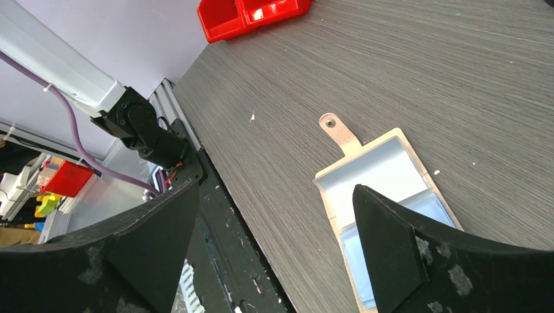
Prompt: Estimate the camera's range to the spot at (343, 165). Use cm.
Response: about 27 cm

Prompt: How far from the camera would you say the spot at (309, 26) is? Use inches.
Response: about 18 in

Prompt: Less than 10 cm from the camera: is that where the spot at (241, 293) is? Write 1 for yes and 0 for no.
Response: 0

